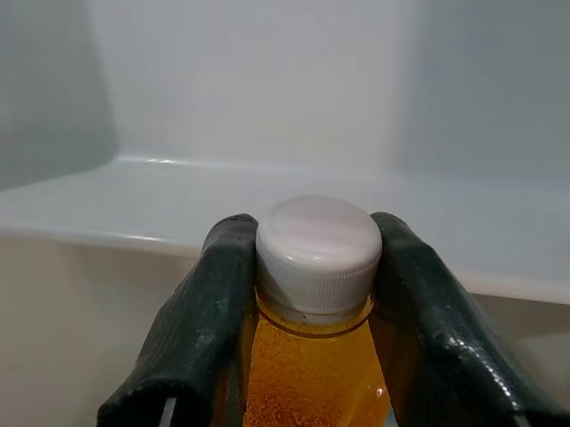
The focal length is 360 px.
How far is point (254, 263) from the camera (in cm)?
7.6
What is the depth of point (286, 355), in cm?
8.4
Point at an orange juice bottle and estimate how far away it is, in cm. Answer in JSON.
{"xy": [315, 374], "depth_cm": 8.8}
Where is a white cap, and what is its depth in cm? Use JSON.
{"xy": [319, 244], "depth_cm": 7.4}
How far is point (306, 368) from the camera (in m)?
0.087
